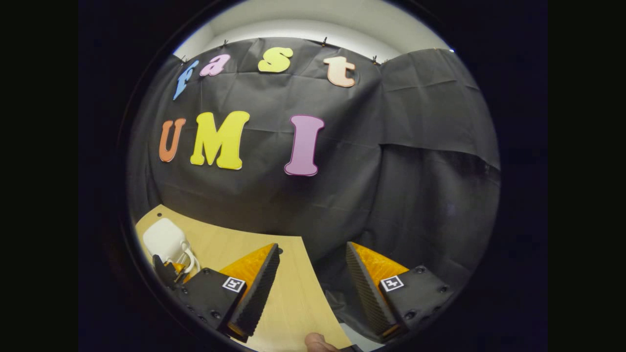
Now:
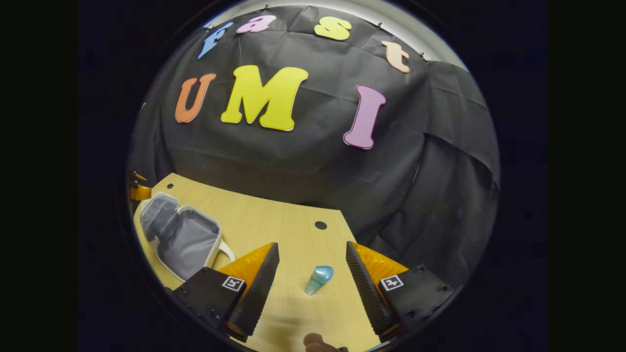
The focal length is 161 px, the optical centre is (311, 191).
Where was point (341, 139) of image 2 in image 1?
[282, 170]
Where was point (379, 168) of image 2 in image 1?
[332, 191]
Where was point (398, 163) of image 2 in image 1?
[352, 183]
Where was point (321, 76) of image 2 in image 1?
[262, 114]
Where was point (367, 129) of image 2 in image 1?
[308, 157]
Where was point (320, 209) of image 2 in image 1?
[281, 236]
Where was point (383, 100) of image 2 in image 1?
[322, 124]
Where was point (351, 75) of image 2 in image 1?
[289, 107]
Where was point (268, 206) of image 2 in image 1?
[232, 236]
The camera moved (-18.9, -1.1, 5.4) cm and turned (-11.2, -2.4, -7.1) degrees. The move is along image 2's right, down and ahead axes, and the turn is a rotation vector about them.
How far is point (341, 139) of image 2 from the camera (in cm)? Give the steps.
Same point in image 1: (282, 170)
Lens distortion: too large to triangulate
Depth by eye ≈ 64.5 cm
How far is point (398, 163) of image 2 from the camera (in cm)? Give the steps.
Same point in image 1: (352, 183)
Lens distortion: too large to triangulate
Depth by eye ≈ 75.2 cm
